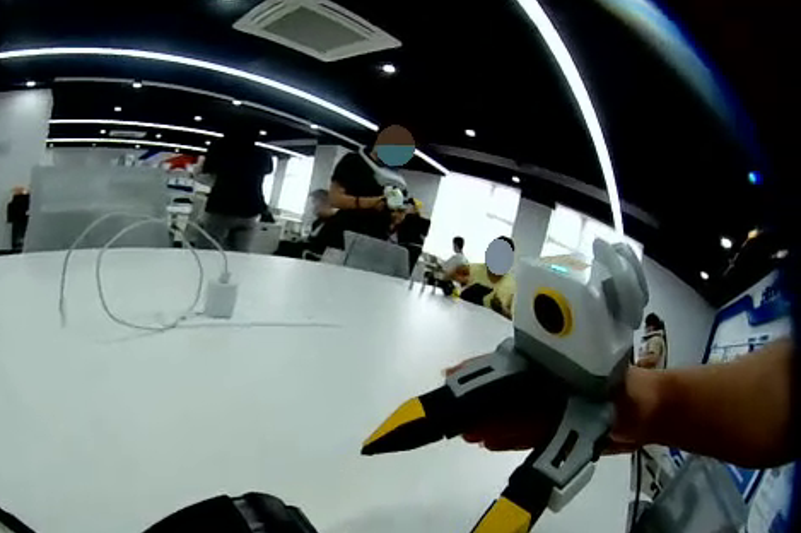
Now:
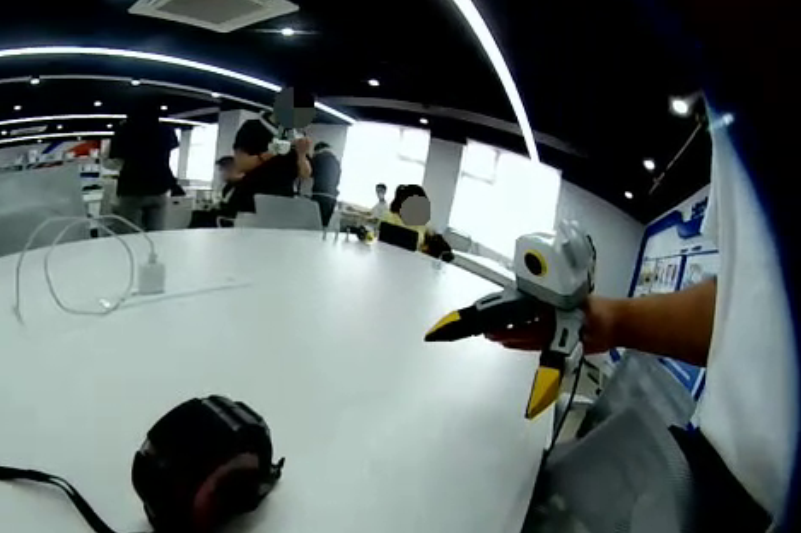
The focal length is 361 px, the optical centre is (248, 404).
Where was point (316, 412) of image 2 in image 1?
[385, 503]
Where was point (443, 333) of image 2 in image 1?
moved
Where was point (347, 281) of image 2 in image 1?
[427, 338]
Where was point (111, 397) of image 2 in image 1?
[136, 436]
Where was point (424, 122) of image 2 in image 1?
[516, 180]
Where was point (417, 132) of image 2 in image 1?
[508, 190]
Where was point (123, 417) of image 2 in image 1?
[142, 464]
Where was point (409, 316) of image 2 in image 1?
hidden
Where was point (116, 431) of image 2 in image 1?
[129, 481]
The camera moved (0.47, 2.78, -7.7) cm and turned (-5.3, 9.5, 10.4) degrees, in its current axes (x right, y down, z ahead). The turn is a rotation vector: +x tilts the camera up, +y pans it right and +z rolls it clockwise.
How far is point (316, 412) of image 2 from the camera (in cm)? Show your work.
Match in image 1: (385, 503)
Lens distortion: too large to triangulate
Depth ≈ 36.2 cm
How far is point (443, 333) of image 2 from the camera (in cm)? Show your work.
Match in image 1: it moved, so can't triangulate
Depth ≈ 32.9 cm
